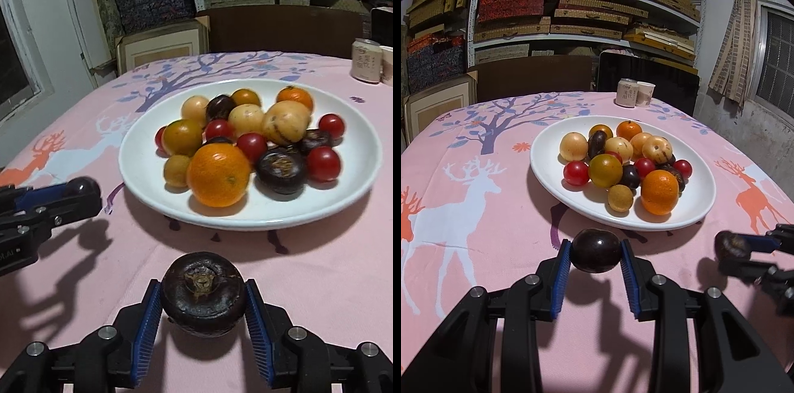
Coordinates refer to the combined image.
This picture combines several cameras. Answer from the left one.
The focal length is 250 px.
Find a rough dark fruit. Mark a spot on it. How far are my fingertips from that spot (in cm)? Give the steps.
Where the fingertips would meet: at (205, 292), depth ~ 12.9 cm
Rough dark fruit: at (204, 298), depth ~ 10.7 cm
Ahead = object depth - fingertip depth = 10.7 - 12.9 = -2.2 cm
Right of the fingertips ~ -0.1 cm
Down from the fingertips ~ -0.3 cm
Straight-line distance = sqrt(ahead**2 + right**2 + down**2) = sqrt((-2.2)**2 + (-0.1)**2 + (-0.3)**2) = 2.2 cm
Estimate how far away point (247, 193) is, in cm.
20.1
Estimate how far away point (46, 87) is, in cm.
106.9
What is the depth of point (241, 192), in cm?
17.6
